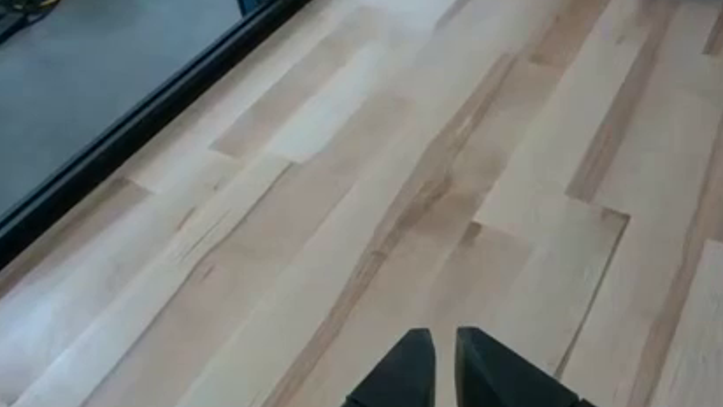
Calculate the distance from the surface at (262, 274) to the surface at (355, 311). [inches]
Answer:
2.7 in.
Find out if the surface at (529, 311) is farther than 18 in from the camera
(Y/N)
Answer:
N.
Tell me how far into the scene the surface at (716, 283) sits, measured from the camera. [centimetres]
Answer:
30.1 cm.
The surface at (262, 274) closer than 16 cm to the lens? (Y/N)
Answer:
N.
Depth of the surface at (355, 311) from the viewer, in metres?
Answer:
0.329 m.
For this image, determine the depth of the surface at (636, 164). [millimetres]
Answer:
370 mm.
